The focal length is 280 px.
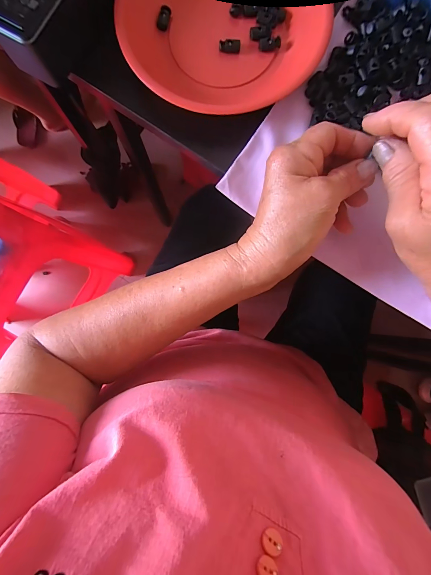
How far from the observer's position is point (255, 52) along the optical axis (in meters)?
0.280

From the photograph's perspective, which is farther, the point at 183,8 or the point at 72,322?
the point at 183,8

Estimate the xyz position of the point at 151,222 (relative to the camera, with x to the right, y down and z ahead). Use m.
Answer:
(-0.239, -0.238, 1.031)

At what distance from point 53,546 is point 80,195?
1093mm

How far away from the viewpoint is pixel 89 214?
3.429 ft

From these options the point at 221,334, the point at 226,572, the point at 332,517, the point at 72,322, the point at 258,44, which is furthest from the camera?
the point at 221,334

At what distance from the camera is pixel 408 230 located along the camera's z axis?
0.579ft

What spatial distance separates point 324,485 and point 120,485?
0.129 m

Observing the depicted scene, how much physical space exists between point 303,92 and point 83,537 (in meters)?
0.367

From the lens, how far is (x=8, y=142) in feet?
4.081

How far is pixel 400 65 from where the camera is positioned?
261 mm

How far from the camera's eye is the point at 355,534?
0.524 ft

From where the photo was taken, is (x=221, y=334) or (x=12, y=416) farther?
(x=221, y=334)

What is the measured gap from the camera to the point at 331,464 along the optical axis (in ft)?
0.621

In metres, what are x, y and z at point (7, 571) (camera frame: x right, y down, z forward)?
(-0.086, 0.118, 0.111)

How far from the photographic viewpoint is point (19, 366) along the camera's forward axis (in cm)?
22.1

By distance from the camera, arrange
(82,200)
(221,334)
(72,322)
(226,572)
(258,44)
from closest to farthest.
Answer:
1. (226,572)
2. (72,322)
3. (258,44)
4. (221,334)
5. (82,200)

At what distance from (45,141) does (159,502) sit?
131.4cm

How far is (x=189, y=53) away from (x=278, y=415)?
35.0cm

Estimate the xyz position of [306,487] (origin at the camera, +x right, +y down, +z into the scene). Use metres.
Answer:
(0.060, 0.131, 0.177)

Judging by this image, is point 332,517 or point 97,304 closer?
point 332,517

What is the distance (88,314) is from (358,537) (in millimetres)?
247

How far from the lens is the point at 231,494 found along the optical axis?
164 mm
